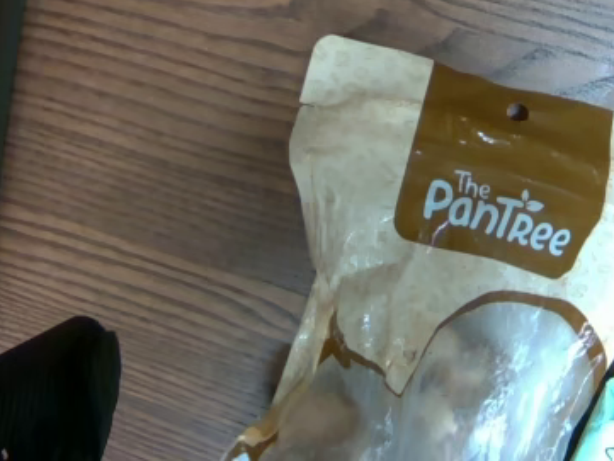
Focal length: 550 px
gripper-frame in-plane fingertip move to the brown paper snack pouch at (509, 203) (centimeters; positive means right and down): 4.6, 2.3
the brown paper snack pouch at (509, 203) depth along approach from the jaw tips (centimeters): 8.8
